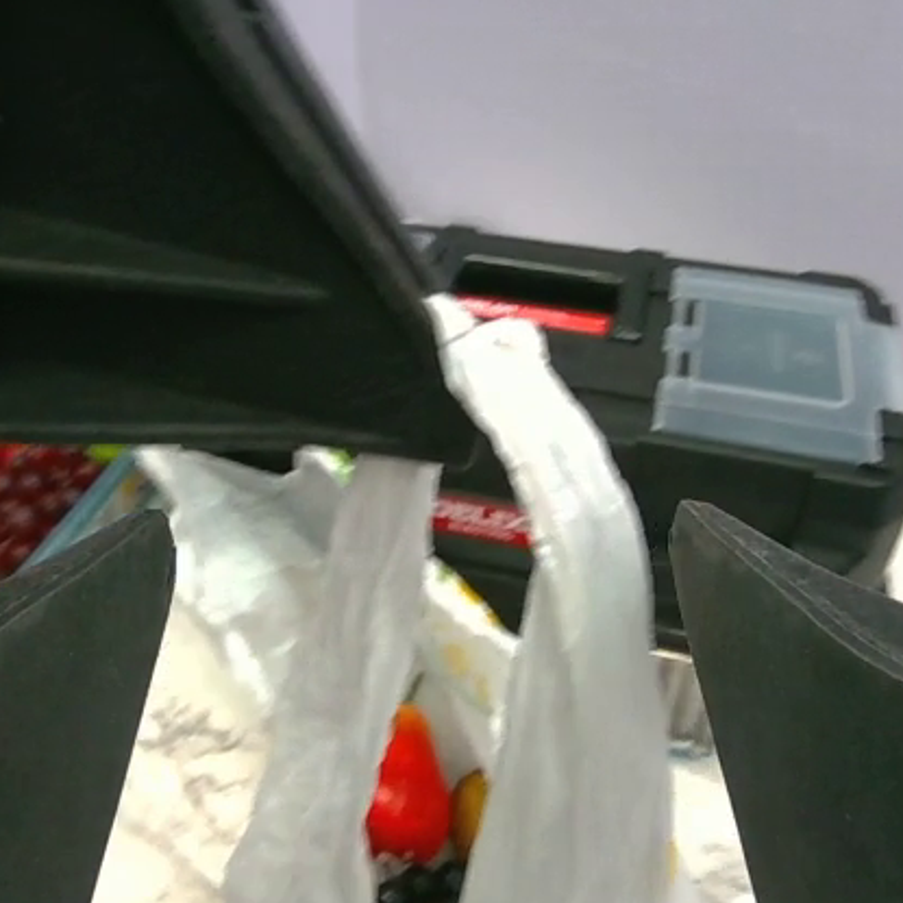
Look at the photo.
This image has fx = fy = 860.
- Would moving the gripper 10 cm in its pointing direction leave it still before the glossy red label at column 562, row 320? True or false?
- True.
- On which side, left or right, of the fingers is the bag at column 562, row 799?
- Hmm, right.
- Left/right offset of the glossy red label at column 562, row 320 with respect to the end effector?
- My estimate is 2.7 in right.
